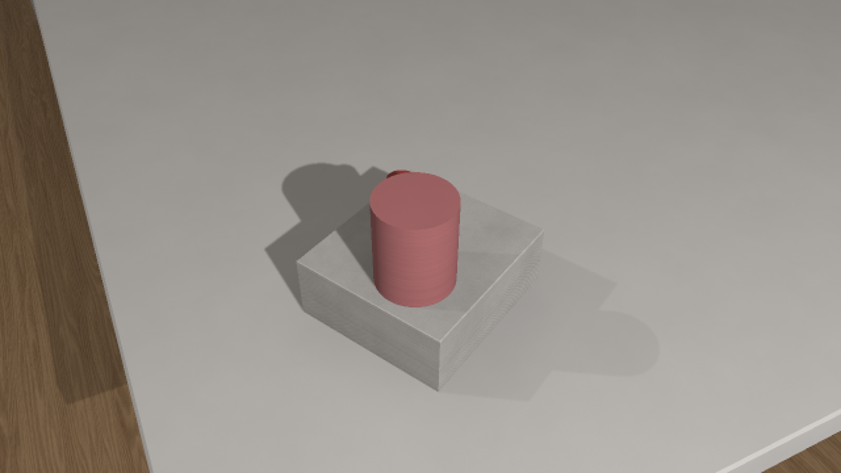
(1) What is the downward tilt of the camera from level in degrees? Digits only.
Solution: 42
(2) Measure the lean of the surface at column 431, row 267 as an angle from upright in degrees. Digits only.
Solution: 0
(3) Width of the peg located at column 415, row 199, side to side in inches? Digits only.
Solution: 2
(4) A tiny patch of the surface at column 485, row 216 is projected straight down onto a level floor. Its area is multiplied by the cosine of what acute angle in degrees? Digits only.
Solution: 0
